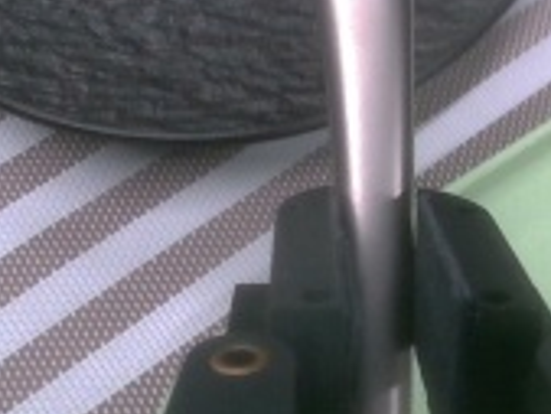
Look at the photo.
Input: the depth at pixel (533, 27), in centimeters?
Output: Depth: 20.6 centimeters.
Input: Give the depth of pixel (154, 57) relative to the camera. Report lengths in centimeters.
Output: Pixel (154, 57) sits about 18.3 centimeters away.
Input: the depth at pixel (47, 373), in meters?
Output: 0.172 meters.
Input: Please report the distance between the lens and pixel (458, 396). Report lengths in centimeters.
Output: Roughly 7.6 centimeters.
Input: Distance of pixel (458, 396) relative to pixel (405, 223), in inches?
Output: Straight line: 1.1 inches.
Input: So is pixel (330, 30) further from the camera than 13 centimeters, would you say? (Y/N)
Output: N
